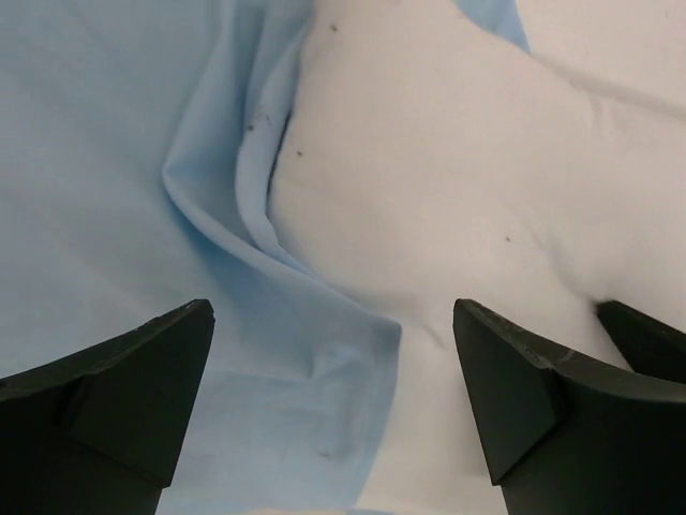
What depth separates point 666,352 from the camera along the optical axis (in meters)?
0.177

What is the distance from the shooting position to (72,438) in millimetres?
75

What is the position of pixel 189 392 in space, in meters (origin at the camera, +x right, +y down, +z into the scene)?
(-0.049, 0.040, 0.130)

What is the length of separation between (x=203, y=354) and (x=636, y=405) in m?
0.126

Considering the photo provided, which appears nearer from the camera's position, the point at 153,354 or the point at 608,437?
the point at 608,437

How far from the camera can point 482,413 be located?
0.118 meters

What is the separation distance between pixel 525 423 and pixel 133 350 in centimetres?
9.0

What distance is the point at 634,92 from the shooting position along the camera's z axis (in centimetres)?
35.6

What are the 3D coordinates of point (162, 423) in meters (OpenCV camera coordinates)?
(-0.049, 0.042, 0.111)

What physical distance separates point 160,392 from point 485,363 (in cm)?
8.8

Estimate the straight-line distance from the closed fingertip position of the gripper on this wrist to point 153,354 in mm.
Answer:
61

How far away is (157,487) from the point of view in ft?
0.353

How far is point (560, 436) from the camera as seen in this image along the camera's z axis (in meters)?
0.076

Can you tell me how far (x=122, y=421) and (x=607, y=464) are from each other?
0.308 feet

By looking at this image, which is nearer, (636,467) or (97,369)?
(636,467)

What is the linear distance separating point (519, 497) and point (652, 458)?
47 mm

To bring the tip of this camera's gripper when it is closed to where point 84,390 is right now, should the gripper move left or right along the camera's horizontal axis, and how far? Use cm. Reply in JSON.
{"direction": "left", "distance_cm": 4.4}

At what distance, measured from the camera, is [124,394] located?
0.093 metres

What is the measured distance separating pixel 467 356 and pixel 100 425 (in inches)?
3.98

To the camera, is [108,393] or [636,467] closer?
[636,467]

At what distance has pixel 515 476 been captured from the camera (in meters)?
0.096

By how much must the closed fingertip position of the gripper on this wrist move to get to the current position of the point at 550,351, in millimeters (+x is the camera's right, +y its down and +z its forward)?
(52, 4, -55)

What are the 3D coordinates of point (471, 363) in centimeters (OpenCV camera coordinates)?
(3.9, 3.1, 12.9)

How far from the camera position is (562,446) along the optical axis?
75mm
